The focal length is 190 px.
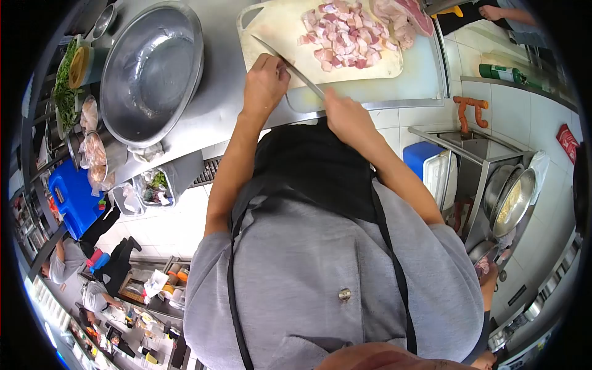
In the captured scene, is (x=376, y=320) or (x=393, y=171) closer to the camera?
(x=376, y=320)

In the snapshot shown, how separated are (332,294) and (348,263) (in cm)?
3.3

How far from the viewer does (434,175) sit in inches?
39.82

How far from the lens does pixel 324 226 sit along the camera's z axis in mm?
198

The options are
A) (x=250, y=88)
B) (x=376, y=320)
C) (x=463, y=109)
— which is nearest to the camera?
(x=376, y=320)

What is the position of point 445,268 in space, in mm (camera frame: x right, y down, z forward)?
(160, 86, 147)

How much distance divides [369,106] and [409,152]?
115.4cm

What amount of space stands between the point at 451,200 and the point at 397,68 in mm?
1236

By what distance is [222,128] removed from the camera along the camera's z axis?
42.8 cm

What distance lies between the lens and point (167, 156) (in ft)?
1.519

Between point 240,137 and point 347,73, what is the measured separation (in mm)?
262

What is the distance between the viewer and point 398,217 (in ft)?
0.677

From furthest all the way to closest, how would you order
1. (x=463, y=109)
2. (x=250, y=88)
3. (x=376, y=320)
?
(x=463, y=109), (x=250, y=88), (x=376, y=320)

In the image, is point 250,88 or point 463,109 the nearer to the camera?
point 250,88

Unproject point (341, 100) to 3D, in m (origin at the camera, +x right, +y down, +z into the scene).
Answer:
(0.074, -0.156, 0.301)

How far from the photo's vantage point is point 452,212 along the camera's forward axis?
4.651 feet

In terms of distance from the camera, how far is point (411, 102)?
0.389 meters

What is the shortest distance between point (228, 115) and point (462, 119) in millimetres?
1728

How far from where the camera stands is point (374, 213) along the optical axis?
0.204 metres

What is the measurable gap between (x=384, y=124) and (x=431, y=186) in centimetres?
55.5

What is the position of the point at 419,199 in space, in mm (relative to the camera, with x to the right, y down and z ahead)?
(209, 17, 282)

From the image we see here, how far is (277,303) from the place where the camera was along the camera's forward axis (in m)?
0.159
